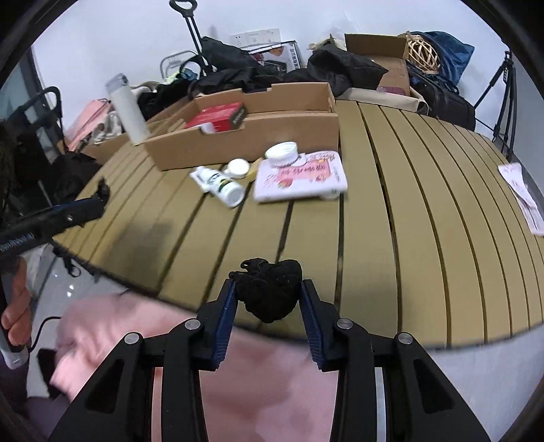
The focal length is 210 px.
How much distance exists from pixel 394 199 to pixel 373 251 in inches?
3.33

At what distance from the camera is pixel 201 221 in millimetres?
246

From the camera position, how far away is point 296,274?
0.375ft

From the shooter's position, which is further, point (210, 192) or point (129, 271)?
point (210, 192)

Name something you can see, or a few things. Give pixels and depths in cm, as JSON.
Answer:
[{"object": "crumpled black cloth", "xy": [269, 289], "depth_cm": 10.9}]

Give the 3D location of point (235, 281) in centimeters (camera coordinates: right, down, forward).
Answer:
(-1.8, 2.8, 11.4)

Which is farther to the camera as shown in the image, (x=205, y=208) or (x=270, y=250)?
(x=205, y=208)

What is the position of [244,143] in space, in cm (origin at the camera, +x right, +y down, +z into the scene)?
(-3.3, -12.1, 27.4)

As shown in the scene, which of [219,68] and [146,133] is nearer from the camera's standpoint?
[146,133]

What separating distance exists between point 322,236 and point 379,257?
0.062m

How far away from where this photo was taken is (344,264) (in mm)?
184

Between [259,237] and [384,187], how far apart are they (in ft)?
0.568

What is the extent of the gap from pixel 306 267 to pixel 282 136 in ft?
0.563

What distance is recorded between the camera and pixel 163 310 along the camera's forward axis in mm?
178

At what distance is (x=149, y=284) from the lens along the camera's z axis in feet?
0.659

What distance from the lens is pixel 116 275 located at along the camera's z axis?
8.51 inches

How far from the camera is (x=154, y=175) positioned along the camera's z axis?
1.123ft

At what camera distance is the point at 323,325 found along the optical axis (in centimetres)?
7.6
